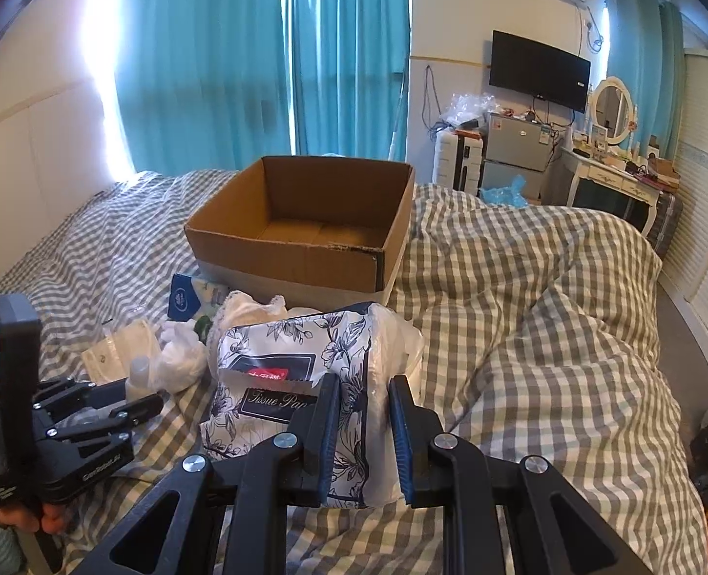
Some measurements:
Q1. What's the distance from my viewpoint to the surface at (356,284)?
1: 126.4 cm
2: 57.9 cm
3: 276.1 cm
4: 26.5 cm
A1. 4

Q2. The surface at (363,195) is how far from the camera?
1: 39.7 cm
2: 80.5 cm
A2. 1

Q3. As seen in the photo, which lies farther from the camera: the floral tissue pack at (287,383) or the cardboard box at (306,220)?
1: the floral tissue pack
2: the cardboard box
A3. 2

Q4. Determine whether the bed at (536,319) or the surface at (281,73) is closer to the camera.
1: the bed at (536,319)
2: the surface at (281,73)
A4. 1

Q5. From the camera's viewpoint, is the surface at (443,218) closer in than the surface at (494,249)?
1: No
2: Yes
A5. 1

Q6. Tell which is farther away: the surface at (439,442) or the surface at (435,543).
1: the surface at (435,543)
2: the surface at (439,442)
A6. 1

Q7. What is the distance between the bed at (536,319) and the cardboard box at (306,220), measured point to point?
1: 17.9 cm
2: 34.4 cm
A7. 2

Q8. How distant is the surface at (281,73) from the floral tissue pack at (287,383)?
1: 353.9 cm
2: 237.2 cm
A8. 2

